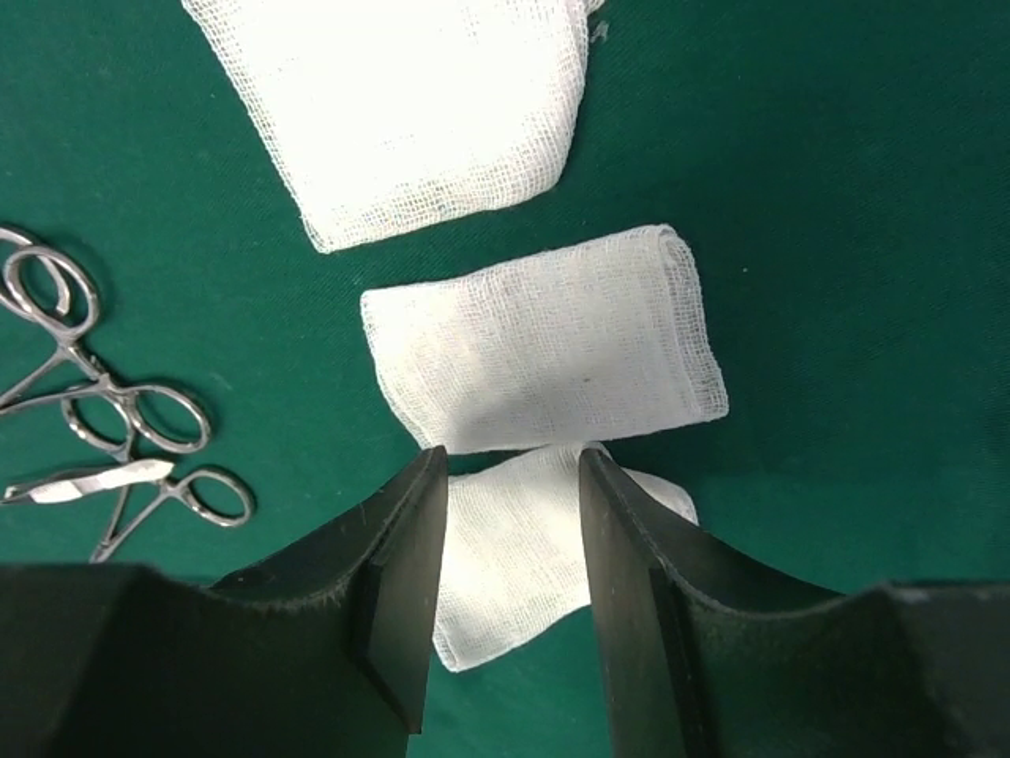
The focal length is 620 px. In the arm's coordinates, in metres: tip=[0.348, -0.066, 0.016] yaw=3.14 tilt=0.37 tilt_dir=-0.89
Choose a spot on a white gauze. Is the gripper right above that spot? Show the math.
White gauze: pixel (576, 343)
Where the gripper would land: (517, 447)
Error right in the image: about 0.013 m
Error up in the image: about 0.033 m
Image right, in the arm's axes = (cos(yaw), sin(yaw)) = (cos(3.14), sin(3.14)) = (-1.000, 0.002)
Image up, in the arm's axes = (-sin(yaw), cos(yaw)) = (-0.002, -1.000)
Move = error right * image right + error up * image up = 0.013 * (-1.000, 0.002) + 0.033 * (-0.002, -1.000) = (-0.013, -0.033) m
Target = tip + move = (0.348, -0.066) + (-0.013, -0.033) = (0.335, -0.099) m
Length of the move = sqrt((-0.013)^2 + (-0.033)^2) = 0.035 m
Lined up (within 0.02 m)? 0.035 >= 0.02, so no
